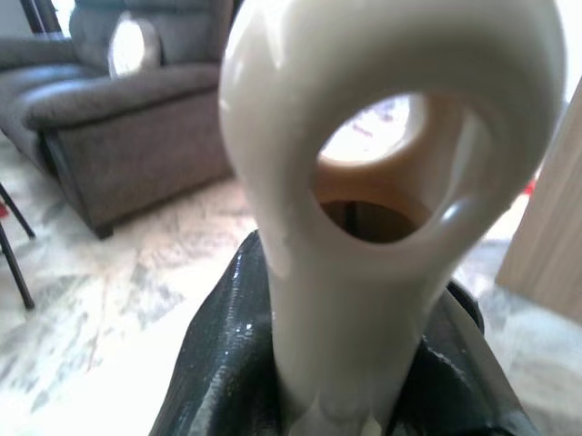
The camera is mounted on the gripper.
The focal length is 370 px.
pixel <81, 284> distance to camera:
1.104 metres
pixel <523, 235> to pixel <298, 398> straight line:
1.067 metres
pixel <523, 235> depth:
0.951 metres
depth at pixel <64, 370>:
0.883 metres
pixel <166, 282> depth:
1.105 metres
